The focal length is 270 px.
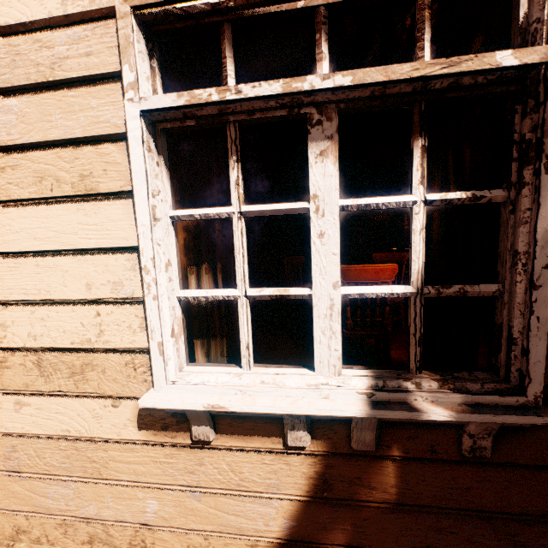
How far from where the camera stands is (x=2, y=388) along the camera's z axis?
1.27 meters

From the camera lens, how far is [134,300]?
1.13 metres

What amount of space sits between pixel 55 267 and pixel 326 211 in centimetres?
116

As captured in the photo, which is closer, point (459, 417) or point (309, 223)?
point (459, 417)

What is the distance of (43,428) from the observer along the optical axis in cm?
127

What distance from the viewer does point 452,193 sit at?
3.19ft

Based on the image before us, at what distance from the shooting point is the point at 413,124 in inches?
37.9

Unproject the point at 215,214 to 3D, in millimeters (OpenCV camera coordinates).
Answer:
(-233, -237, 1090)

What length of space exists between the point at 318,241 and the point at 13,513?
2.03 m

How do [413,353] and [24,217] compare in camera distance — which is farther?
[24,217]

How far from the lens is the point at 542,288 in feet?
2.90

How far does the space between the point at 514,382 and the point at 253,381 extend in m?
0.94

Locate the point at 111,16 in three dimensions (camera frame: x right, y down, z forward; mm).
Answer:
(-597, -946, 1008)

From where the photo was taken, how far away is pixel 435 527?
108 centimetres

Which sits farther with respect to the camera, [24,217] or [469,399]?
[24,217]

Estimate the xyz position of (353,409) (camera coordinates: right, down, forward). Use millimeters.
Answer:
(278, 476, 961)

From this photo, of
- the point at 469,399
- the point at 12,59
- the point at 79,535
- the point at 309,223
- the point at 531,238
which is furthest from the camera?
the point at 309,223

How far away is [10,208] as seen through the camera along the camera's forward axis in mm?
1165

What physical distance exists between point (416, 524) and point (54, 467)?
162cm

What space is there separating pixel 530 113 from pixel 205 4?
1135 millimetres

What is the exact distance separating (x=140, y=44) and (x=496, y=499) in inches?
84.3

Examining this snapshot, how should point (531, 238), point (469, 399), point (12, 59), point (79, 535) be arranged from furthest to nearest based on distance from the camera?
1. point (79, 535)
2. point (12, 59)
3. point (469, 399)
4. point (531, 238)

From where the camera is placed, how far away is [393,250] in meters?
11.6
